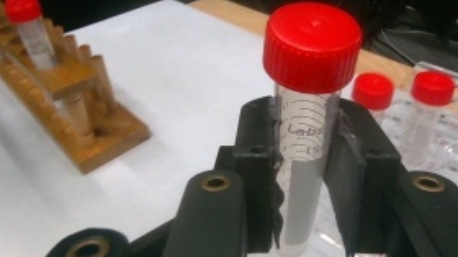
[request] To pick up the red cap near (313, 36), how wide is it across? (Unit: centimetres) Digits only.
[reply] 1.7
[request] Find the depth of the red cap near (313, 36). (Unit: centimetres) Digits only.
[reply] 6.3
